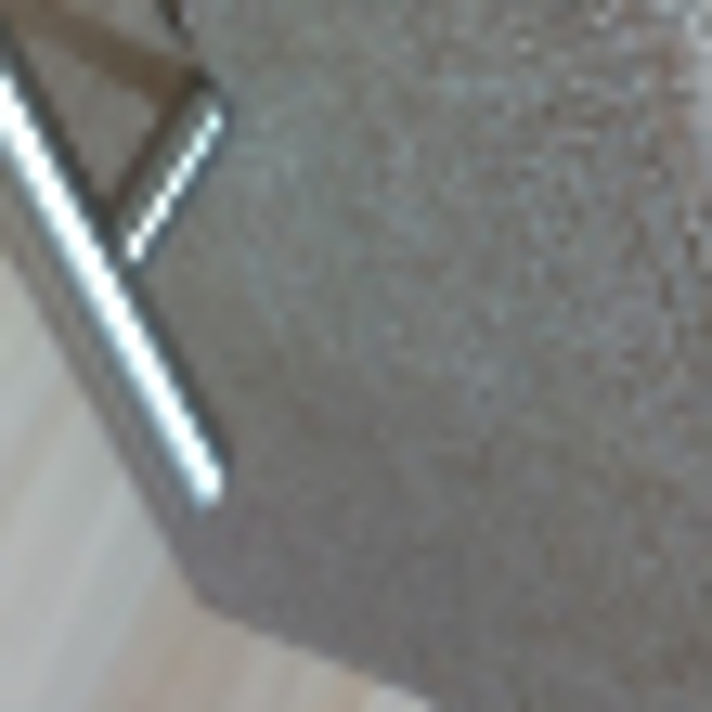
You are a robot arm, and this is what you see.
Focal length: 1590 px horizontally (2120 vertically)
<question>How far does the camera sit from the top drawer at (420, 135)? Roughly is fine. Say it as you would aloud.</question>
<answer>Twenty-two centimetres.</answer>
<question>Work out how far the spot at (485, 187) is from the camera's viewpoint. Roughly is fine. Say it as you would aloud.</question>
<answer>Twenty-one centimetres.</answer>
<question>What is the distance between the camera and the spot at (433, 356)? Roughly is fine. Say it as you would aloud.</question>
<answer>Twenty-five centimetres.</answer>
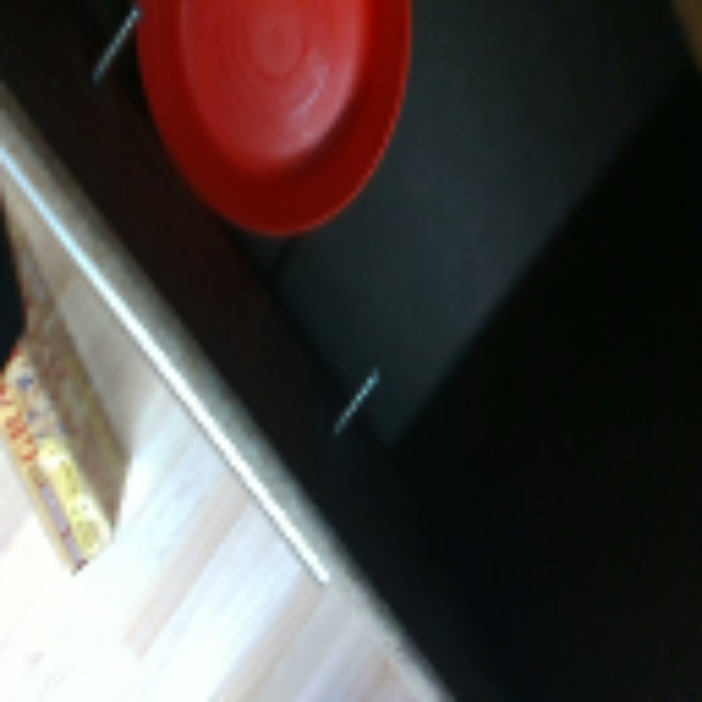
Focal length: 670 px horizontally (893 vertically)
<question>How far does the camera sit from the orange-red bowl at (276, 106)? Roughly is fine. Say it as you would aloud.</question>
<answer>Thirty-three centimetres.</answer>
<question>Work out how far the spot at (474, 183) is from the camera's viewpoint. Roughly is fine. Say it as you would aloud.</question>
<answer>Thirty-six centimetres.</answer>
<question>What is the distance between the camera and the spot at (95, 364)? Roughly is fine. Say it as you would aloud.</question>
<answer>Fifty-eight centimetres.</answer>
